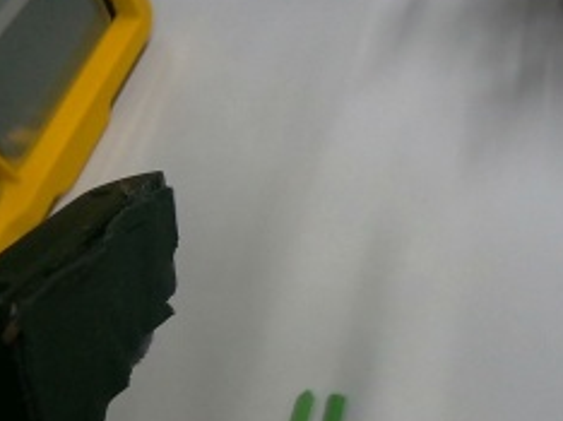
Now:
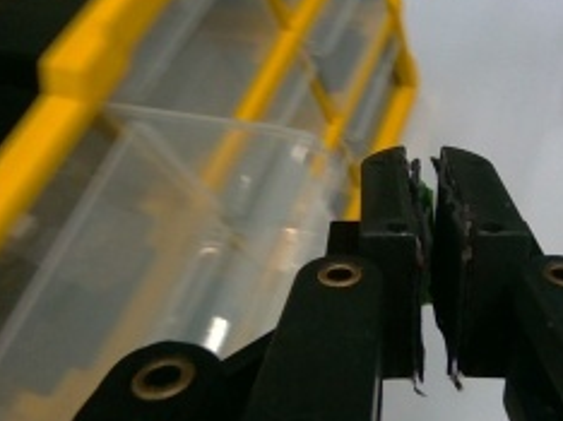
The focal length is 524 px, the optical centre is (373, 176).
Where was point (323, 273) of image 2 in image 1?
on the gripper
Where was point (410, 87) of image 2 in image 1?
[132, 19]
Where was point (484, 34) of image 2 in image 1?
out of view
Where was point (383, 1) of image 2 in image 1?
out of view
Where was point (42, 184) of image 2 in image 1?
out of view
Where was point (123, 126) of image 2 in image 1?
out of view
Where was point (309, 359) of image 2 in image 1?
on the gripper
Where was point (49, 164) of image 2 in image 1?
out of view
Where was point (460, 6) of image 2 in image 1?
out of view
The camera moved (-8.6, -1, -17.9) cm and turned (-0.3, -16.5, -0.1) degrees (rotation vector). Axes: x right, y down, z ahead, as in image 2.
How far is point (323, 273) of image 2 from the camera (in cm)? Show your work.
Same point in image 1: it moves with the camera, so can't triangulate
Depth ≈ 7.5 cm
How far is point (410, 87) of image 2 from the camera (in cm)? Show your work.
Same point in image 1: (132, 19)
Lens distortion: small
With the camera's turn undone = (132, 19) rotated by (0.3, 16.5, 0.1) degrees = (298, 29)
Shift in x = 298 - 410 = -112 px
Pixels from centre = 298 - 373 = -75 px
Depth = (focal length · move right - pixels from centre · move ahead) / shift = (524 · (-8.6) - (-75) · (-17.9)) / (-112) = (-4506.4 - 1342.5) / (-112) = -5848.9 / (-112) = 52.2 cm
